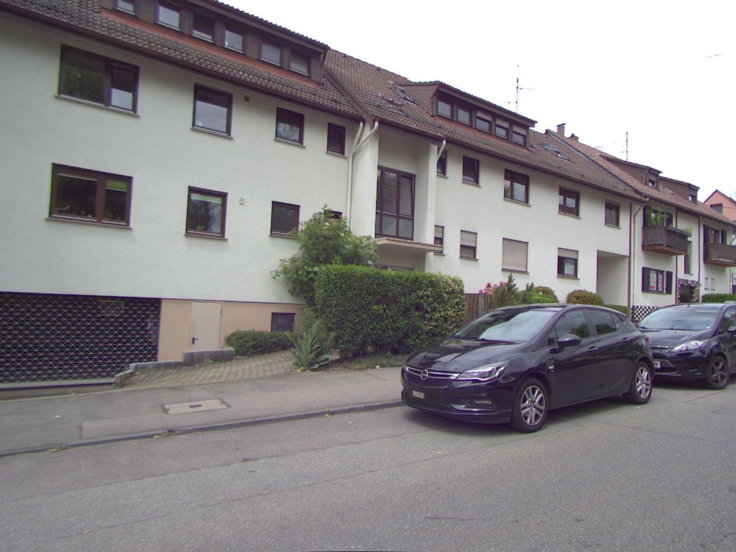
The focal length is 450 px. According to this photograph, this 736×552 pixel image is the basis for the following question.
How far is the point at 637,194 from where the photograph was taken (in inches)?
930

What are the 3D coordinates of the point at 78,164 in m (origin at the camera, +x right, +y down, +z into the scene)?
(-6.84, -2.52, 10.55)

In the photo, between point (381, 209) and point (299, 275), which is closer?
point (299, 275)

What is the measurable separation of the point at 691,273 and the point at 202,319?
2963 cm

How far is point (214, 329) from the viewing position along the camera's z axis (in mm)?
12228

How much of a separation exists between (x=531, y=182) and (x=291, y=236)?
1128cm

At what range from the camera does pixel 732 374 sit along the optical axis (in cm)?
867

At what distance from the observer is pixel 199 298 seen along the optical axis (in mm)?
12007

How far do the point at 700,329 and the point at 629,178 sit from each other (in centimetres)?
2065

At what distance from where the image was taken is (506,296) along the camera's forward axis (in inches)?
473

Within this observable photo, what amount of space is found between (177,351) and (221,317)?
1.39 meters

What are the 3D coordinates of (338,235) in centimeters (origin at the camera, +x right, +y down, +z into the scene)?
(-90, -118, 1374)

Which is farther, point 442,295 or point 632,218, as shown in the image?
point 632,218

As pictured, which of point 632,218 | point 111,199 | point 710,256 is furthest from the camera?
point 710,256

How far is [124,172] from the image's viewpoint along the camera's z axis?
11.1 m

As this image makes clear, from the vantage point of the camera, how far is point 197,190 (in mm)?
12151

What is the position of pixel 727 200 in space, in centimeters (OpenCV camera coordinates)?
(3987, -805, 5141)

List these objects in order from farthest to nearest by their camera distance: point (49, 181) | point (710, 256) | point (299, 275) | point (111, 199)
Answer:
point (710, 256), point (111, 199), point (299, 275), point (49, 181)

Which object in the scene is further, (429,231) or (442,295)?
(429,231)

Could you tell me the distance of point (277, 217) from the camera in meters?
16.1

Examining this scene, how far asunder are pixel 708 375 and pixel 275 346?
950cm

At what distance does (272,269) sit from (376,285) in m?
4.60

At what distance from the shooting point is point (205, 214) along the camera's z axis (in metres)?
15.0
